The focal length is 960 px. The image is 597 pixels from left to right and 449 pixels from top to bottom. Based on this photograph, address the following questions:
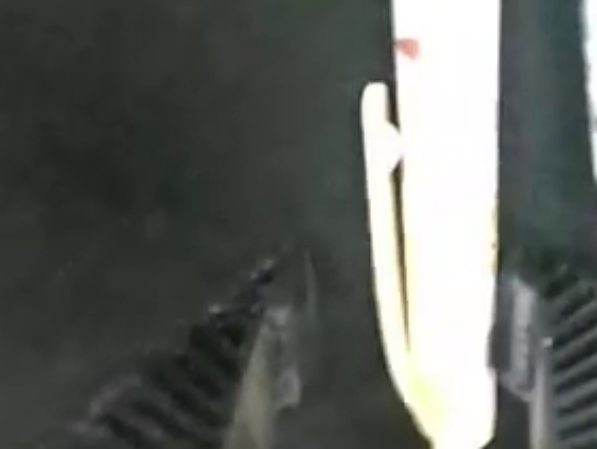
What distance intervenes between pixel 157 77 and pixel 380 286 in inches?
1.53

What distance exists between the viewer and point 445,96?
105 millimetres

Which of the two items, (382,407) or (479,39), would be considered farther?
(382,407)

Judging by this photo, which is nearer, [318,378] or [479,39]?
[479,39]

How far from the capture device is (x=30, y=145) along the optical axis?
0.122m

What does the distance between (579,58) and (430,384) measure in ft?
0.156

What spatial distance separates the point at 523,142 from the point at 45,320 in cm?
6.9

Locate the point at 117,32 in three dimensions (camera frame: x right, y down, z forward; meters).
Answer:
(-0.021, -0.022, 0.113)

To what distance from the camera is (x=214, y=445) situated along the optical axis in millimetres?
101

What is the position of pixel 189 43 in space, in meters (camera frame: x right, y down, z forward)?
(-0.013, -0.021, 0.112)

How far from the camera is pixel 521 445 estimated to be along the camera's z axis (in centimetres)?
13.8

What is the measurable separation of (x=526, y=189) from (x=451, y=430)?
3.6 centimetres

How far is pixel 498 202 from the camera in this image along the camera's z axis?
118mm

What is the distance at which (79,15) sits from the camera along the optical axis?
11.3 cm

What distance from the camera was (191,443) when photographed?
10.1cm

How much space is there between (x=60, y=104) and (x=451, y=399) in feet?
0.205

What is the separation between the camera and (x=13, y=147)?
0.122 metres

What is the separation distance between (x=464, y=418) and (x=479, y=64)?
0.167 ft

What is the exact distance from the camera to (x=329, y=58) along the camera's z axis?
11.1 cm

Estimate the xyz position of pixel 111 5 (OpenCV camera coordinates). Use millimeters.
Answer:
(-21, -25, 111)
